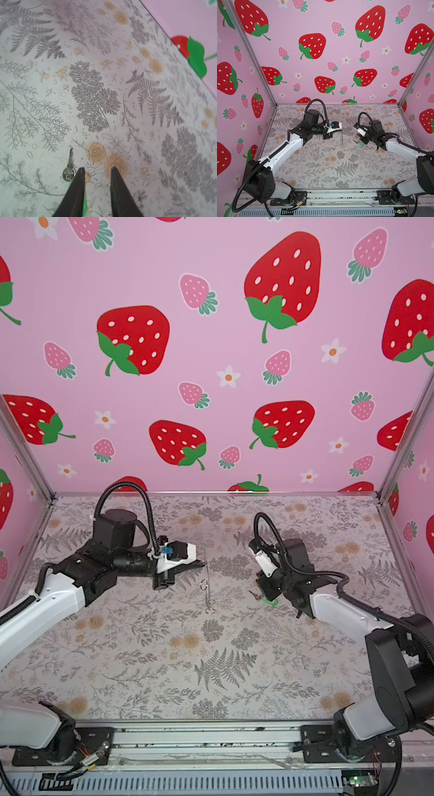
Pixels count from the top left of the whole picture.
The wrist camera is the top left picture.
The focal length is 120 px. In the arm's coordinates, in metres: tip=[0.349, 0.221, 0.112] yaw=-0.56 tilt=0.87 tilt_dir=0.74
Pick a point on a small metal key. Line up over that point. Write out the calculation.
Small metal key: at (70, 169)
Where the gripper would land: (75, 165)
Error right in the picture ≈ -0.009 m
Error up in the picture ≈ -0.004 m
Picture right, in the arm's axes = (cos(yaw), sin(yaw)) = (cos(-0.56), sin(-0.56)) = (0.847, -0.531)
Picture up, in the arm's axes = (-sin(yaw), cos(yaw)) = (0.531, 0.847)
Move = error right × picture right + error up × picture up = -0.009 × (0.847, -0.531) + (-0.004) × (0.531, 0.847) = (-0.010, 0.001) m
Goal = tip + move = (0.349, 0.221) + (-0.010, 0.001) = (0.339, 0.222) m
Distance to move = √((-0.010)² + 0.001²) = 0.010 m
Lined up to begin with (within 0.02 m)? 0.010 < 0.02, so yes
